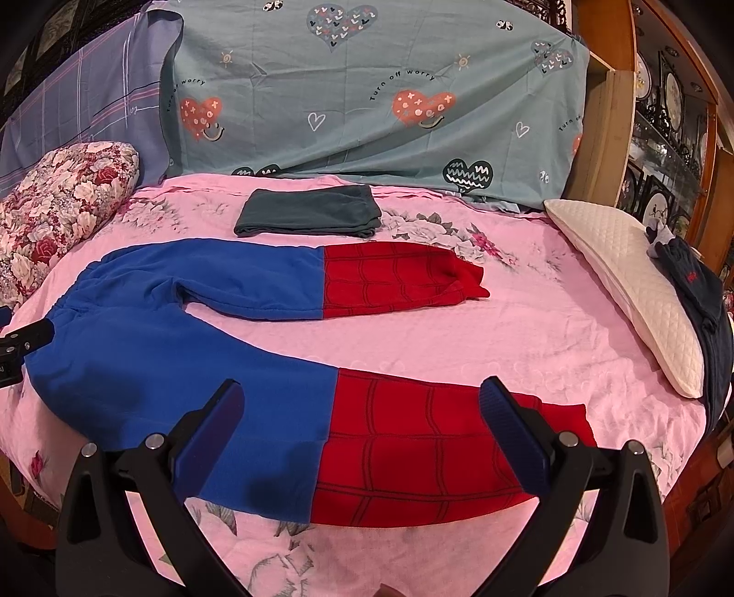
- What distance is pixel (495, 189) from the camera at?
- 676 millimeters
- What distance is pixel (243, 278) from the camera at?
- 322 millimeters
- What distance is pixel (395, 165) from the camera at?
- 650 millimeters
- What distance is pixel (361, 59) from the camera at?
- 493 millimeters
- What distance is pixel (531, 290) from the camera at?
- 427 millimeters
